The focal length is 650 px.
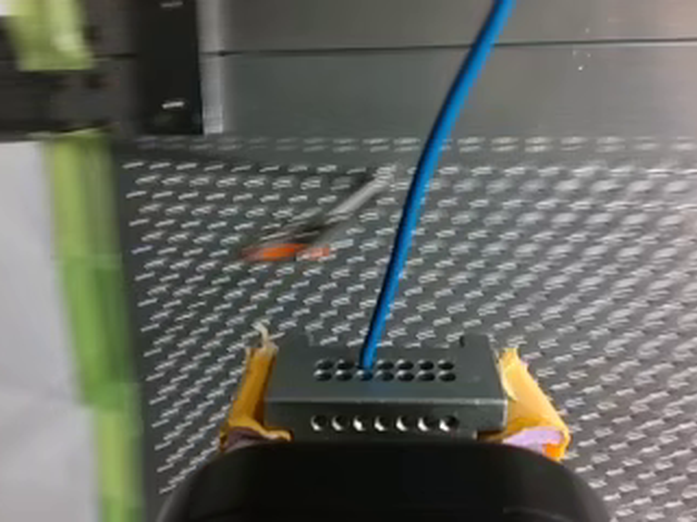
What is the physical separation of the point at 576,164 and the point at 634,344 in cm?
12.1

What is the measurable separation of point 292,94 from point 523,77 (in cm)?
14.2

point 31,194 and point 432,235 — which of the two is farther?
point 31,194

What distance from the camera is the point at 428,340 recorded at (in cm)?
44.3

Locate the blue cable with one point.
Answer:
(423, 183)

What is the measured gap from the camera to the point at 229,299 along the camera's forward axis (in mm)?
474

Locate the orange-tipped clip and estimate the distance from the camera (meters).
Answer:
(284,251), 0.276 meters

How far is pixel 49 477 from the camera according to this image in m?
0.575

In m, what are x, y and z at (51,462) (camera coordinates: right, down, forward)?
(-0.253, 0.172, 0.569)

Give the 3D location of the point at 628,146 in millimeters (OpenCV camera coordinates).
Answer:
(162, -66, 375)

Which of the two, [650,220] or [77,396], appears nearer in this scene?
[650,220]

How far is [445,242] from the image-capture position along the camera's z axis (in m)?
0.420

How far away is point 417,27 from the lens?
1.275ft

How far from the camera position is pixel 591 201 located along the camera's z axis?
389mm

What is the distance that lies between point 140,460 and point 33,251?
0.185 metres

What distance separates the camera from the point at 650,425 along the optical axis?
16.48 inches

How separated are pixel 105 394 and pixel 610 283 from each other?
38.8 cm

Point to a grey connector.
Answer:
[388, 381]

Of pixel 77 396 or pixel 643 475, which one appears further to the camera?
pixel 77 396

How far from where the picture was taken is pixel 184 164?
454mm
